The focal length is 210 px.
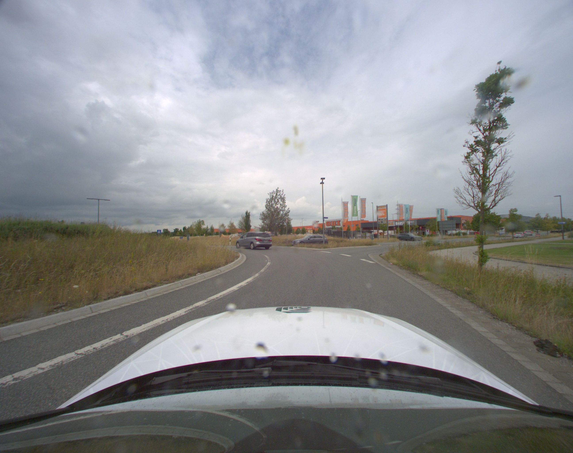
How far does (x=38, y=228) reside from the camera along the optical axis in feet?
28.9

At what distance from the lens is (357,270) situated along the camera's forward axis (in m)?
8.33

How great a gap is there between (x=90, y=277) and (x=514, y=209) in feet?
172

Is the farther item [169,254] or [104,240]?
[104,240]

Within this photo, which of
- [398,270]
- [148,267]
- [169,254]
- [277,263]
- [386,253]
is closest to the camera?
[148,267]

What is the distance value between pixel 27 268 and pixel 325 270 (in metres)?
8.87

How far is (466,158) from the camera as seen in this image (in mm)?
6432

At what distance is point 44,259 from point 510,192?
43.9 feet

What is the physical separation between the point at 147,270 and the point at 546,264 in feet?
46.8

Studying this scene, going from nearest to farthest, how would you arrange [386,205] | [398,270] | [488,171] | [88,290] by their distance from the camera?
[88,290], [488,171], [398,270], [386,205]

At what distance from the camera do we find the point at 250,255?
14040 mm

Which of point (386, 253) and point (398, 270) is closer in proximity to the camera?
point (398, 270)

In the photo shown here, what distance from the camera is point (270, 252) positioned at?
55.9ft

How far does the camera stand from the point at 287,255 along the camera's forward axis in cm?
1408

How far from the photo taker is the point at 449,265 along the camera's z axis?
24.7ft

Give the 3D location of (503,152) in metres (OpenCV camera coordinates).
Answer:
(5.86, -1.96, 5.90)

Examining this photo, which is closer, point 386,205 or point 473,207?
point 473,207

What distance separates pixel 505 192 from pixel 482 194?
454 mm

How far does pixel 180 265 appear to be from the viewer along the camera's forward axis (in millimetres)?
7858

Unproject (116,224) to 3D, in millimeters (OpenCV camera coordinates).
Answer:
(-9631, -31, 11839)

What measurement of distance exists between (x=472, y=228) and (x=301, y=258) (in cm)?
3082

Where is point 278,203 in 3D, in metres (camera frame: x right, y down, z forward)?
(-2.59, -4.57, 45.63)

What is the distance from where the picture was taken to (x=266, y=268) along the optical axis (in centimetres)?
884
